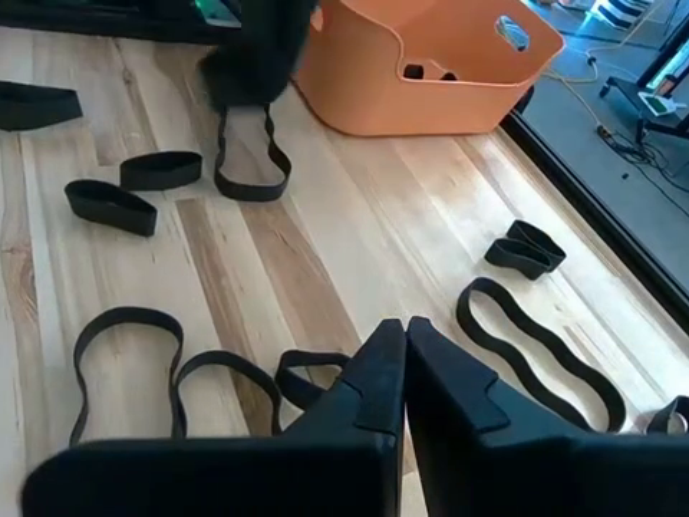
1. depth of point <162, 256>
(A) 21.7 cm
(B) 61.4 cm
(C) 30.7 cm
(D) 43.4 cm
C
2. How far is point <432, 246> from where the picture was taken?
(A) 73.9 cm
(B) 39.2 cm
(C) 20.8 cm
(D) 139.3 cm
B
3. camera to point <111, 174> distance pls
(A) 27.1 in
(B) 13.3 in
B
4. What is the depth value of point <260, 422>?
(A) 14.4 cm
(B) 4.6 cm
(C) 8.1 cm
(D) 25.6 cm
D
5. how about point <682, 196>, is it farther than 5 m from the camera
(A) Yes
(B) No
B
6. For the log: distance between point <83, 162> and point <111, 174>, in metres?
0.020 m
